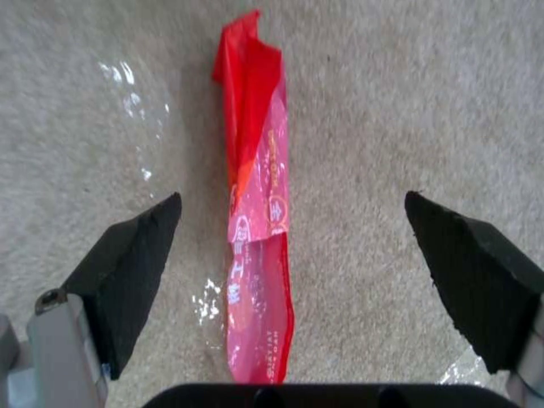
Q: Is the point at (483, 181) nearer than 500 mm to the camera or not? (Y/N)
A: Y
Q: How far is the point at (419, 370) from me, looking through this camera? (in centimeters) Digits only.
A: 27.4
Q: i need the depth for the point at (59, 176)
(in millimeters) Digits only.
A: 187
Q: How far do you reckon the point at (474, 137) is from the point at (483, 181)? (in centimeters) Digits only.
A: 3.8
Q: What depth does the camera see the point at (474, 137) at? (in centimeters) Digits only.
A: 29.8
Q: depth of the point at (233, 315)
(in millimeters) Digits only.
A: 205
